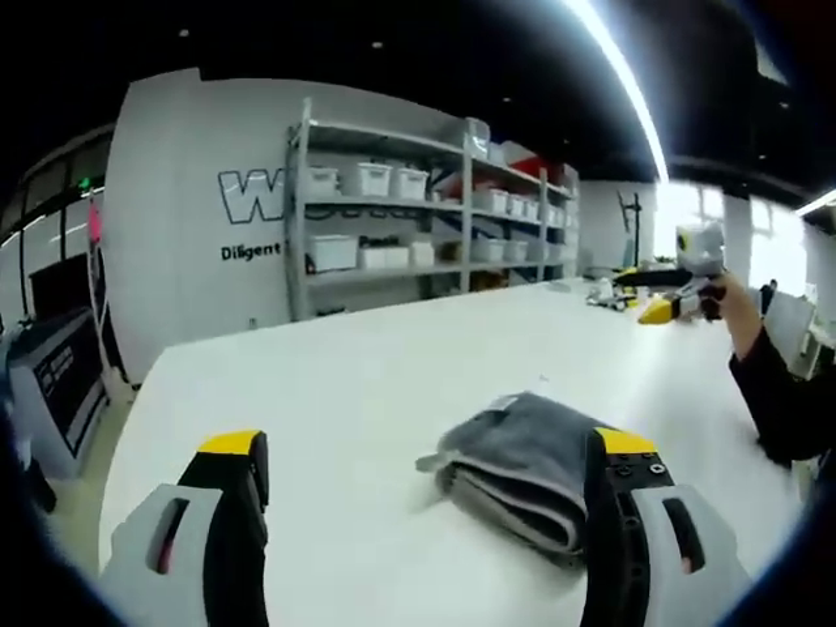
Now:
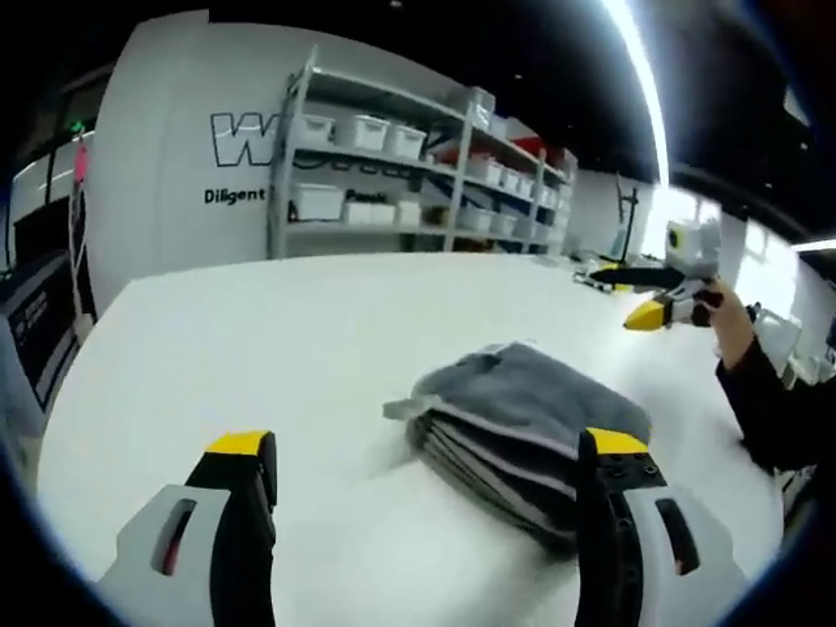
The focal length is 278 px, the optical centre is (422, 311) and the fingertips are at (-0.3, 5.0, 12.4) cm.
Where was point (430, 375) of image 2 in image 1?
[452, 431]
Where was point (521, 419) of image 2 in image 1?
[523, 463]
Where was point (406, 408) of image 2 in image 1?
[435, 461]
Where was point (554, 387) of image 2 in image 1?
[553, 429]
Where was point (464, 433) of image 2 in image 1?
[480, 478]
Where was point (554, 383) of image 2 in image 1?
[553, 426]
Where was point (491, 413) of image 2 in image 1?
[501, 460]
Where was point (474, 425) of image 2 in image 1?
[488, 472]
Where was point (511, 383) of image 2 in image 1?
[518, 431]
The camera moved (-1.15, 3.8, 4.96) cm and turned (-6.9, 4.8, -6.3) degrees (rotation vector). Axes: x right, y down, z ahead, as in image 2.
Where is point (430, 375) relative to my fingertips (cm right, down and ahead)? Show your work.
Same point in image 1: (452, 431)
Lens distortion: too large to triangulate
Depth ≈ 24.4 cm
Right of the camera = (x − centre x) × depth / focal length = (430 − 422) × 24.4 / 278 = 0.7 cm
Down from the camera = (y − centre y) × depth / focal length = (375 − 311) × 24.4 / 278 = 5.6 cm
From the fingertips = (right, down, depth) − fingertips = (0.7, 5.6, 24.4) − (-0.3, 5.0, 12.4) = (1.0, 0.6, 12.0) cm
If I closed now, would that point be between the fingertips? no
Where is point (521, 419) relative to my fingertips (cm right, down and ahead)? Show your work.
Same point in image 1: (523, 463)
Lens distortion: too large to triangulate
Depth ≈ 16.8 cm
Right of the camera ≈ 6.7 cm
Down from the camera ≈ 7.3 cm
From the fingertips = (right, down, depth) − fingertips = (6.7, 7.3, 16.8) − (-0.3, 5.0, 12.4) = (7.0, 2.3, 4.4) cm
If I closed now, would that point be between the fingertips? no
